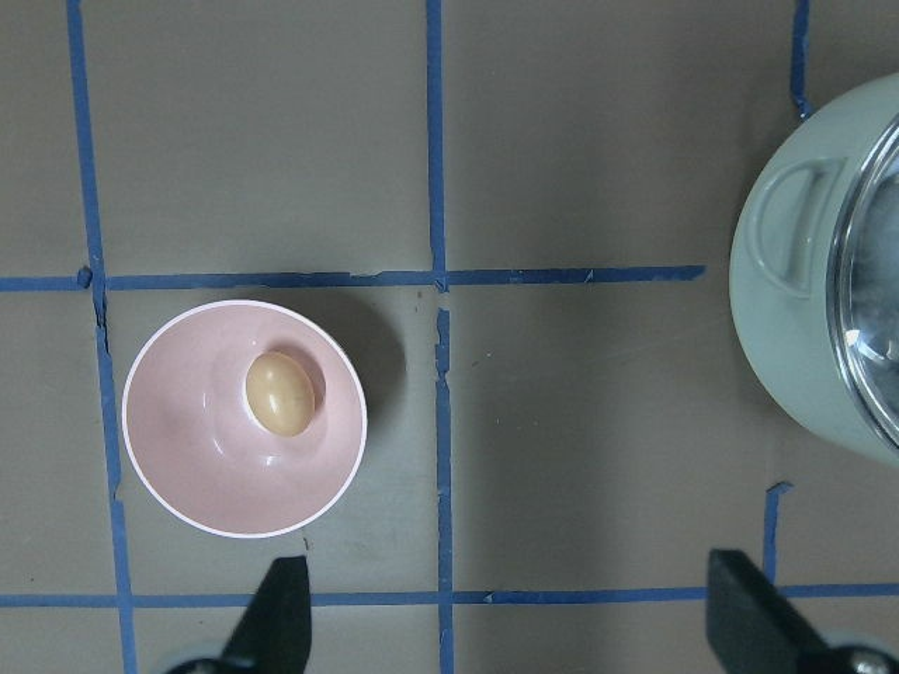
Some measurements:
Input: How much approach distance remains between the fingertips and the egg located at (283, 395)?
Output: 265 mm
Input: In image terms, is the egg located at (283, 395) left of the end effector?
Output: yes
